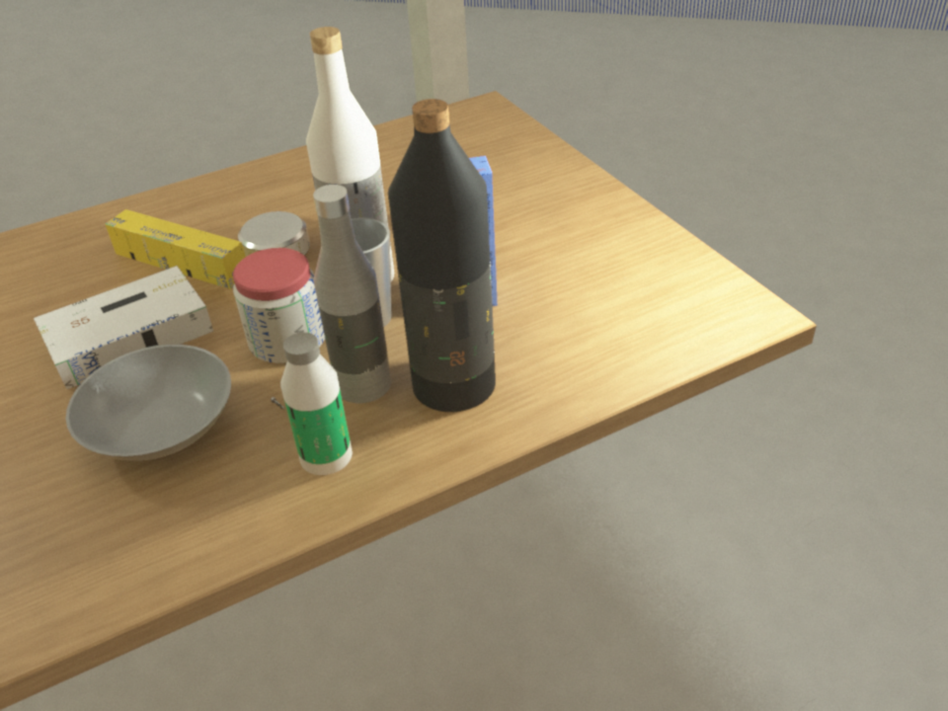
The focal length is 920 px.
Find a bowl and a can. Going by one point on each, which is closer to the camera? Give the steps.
Bowl: pixel (149, 402), depth ≈ 95.8 cm
Can: pixel (275, 233), depth ≈ 113.5 cm
Depths: 95.8 < 113.5
Answer: bowl
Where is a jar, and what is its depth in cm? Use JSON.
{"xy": [276, 300], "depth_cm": 94.5}
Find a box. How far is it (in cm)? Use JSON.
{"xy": [176, 247], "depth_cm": 110.9}
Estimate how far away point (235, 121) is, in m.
3.300
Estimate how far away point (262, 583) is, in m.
0.805
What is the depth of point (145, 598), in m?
0.778
